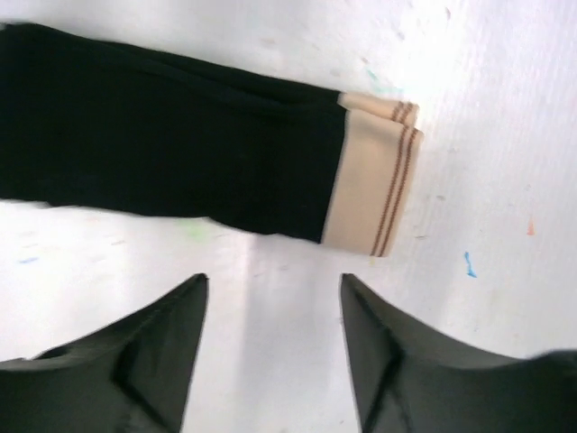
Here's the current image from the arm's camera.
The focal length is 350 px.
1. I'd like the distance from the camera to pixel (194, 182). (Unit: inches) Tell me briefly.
Approximately 7.9 in.
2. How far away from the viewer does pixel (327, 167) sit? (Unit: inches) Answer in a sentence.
The depth is 7.6 in.
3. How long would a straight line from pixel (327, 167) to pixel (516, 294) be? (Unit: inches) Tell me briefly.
Best guess: 5.2 in.
